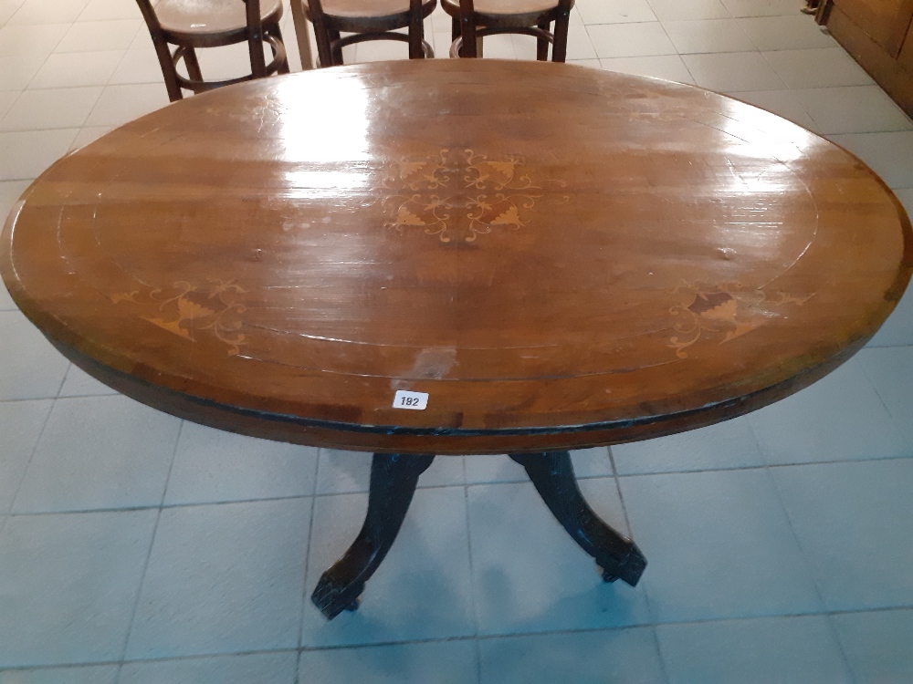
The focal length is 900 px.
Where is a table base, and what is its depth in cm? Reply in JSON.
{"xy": [402, 492], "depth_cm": 163.8}
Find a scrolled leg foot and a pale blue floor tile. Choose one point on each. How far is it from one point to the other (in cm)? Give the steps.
Scrolled leg foot: pixel (372, 532), depth ≈ 171.6 cm
Pale blue floor tile: pixel (716, 546), depth ≈ 184.9 cm
Difference across the image ≈ 69.5 cm
Depth difference = 184.9 - 171.6 = 13.3 cm
Distance = sqrt(difference across the image^2 + depth difference^2) = sqrt(69.5^2 + 13.3^2) = 70.8 cm
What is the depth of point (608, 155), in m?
1.617
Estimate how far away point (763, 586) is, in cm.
178.7
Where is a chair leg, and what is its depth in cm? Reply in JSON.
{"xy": [168, 70], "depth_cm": 248.7}
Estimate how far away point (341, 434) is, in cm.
124.2
